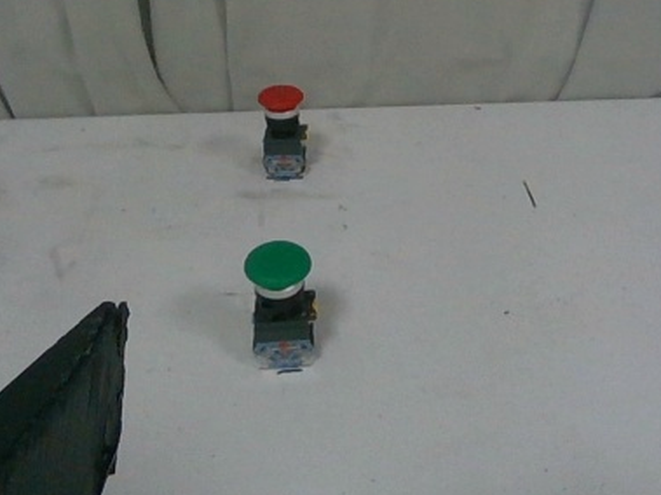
**In the direction the gripper is pointing, how far off is the round cap at 276,264?**
23.3 centimeters.

**Measure the sideways offset of the round cap at 276,264 from the jaws.**
Left 3.7 centimeters.

